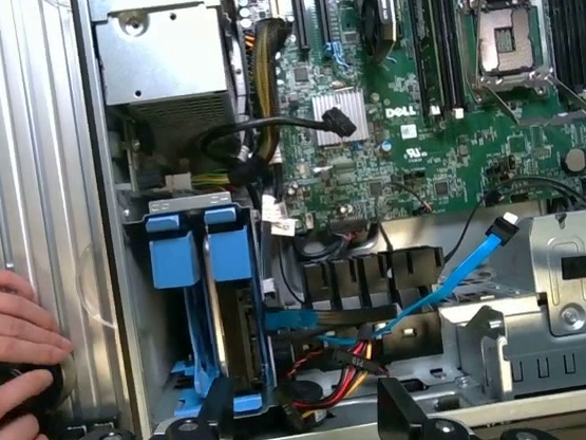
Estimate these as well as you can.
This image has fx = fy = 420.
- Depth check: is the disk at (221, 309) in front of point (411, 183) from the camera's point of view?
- Yes.
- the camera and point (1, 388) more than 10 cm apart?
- Yes.
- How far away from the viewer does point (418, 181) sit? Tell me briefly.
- I'd estimate 37.4 cm.
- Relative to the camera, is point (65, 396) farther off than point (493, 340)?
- Yes.
